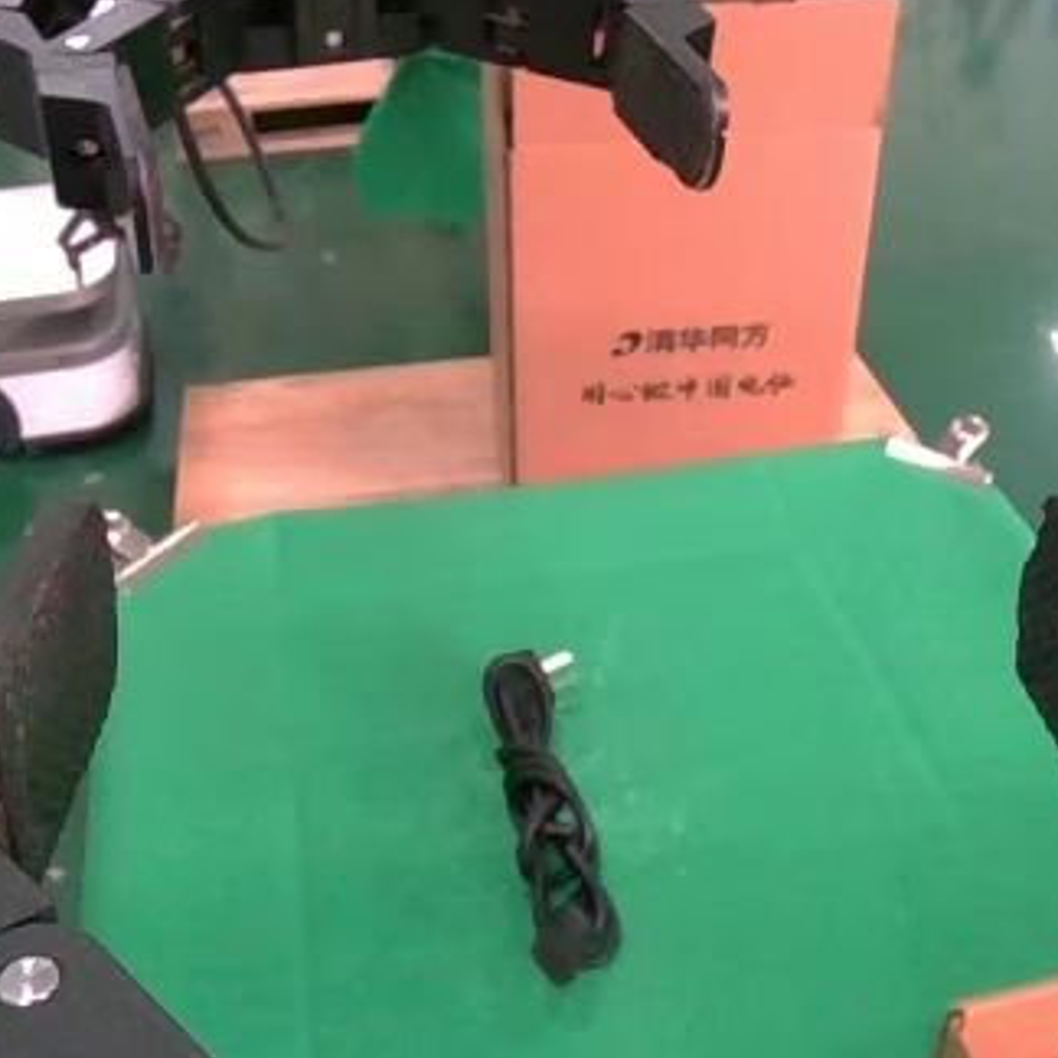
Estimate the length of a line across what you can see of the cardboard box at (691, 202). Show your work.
Real span ≈ 42.4 cm
Opposite edges: (492, 206), (874, 199)
Span in pixels = sqrt((874 - 492)^2 + (206 - 199)^2) = 382 px
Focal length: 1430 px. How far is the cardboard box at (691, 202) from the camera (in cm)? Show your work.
Depth = focal length * real span / span in pixels = 1430 * 42.4 / 382 = 158.7 cm
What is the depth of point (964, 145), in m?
2.954
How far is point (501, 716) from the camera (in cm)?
77.6
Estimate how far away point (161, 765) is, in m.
0.779
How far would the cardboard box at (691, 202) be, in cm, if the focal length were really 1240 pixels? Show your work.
Depth = focal length * real span / span in pixels = 1240 * 42.4 / 382 = 137.6 cm
